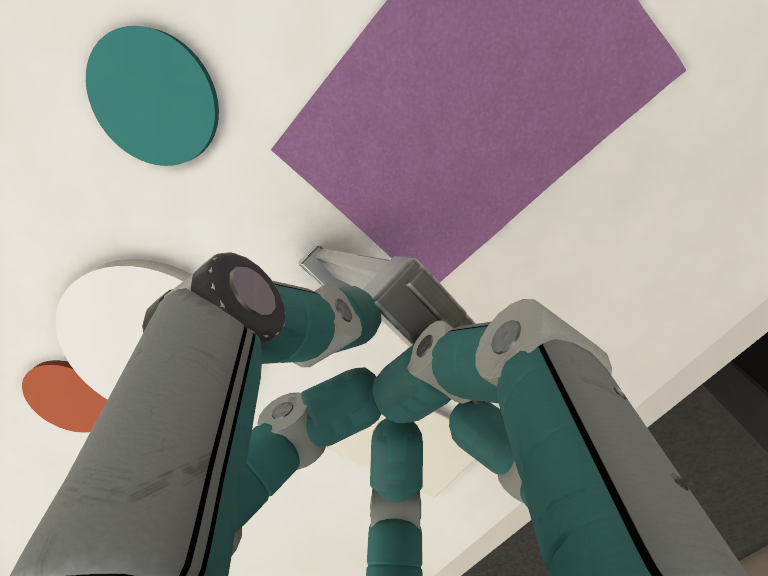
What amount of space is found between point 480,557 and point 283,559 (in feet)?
0.79

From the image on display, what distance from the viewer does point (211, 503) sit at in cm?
4.6

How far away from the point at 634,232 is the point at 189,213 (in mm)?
333

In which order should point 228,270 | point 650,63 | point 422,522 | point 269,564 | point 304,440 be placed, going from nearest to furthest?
point 228,270 → point 304,440 → point 650,63 → point 422,522 → point 269,564

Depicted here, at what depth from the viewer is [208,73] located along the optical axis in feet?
0.90

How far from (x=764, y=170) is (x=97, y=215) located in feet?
1.58

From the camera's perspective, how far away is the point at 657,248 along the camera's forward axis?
314 mm

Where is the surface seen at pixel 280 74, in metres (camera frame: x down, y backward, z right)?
(-0.138, -0.272, -0.067)

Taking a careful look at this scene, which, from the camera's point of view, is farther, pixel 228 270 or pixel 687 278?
pixel 687 278

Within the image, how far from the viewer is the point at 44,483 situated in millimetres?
469

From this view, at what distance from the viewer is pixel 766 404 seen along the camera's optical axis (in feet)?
2.16

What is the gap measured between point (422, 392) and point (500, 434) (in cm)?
4.0

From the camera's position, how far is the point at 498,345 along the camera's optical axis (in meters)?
0.08

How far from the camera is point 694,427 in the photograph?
1.35m

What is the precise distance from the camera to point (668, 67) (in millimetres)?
259

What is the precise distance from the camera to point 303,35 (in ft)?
0.86

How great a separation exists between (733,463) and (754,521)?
34.9cm

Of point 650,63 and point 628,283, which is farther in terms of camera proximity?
point 628,283

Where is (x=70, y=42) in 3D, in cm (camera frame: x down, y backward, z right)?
(-15.7, -26.9, -20.1)

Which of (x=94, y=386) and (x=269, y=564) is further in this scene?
(x=269, y=564)

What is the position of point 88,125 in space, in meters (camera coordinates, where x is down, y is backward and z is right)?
(-0.113, -0.291, -0.206)

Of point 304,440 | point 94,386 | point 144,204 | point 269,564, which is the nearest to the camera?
point 304,440

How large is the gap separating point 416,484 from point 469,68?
0.24 metres
